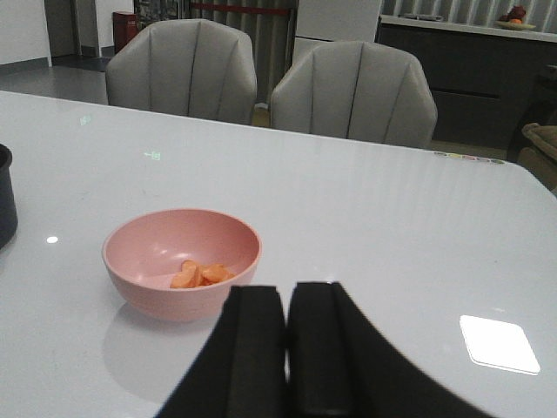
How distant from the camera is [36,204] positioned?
1.752 ft

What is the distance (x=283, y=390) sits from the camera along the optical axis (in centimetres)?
8.0

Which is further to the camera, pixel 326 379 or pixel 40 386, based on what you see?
pixel 40 386

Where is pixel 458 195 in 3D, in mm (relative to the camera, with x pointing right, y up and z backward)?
(291, 6, -689)

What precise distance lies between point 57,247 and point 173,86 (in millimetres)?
1044

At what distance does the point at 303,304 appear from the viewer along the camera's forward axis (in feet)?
0.34

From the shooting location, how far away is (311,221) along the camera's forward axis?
56.4 centimetres

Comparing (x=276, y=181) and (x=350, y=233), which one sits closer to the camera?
(x=350, y=233)

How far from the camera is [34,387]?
30.2 centimetres

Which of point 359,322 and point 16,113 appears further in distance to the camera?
point 16,113

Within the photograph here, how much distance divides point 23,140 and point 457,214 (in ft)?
2.32

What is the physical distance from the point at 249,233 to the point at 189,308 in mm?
102

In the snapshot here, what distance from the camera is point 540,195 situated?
2.373 feet

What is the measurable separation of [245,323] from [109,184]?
0.56m

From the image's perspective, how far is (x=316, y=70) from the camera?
4.233ft

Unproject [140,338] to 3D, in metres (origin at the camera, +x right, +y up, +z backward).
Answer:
(-0.111, -0.114, -0.352)

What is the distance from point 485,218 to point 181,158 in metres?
0.48

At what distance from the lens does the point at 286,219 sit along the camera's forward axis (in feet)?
1.85

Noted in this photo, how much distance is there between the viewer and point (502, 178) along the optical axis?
2.556 feet

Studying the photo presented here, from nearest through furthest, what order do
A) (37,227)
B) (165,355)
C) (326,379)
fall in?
(326,379) → (165,355) → (37,227)

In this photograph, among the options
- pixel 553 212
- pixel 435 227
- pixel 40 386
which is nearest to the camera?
pixel 40 386

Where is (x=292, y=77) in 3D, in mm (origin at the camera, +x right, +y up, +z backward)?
(49, 354, -1256)

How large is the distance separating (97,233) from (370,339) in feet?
1.50
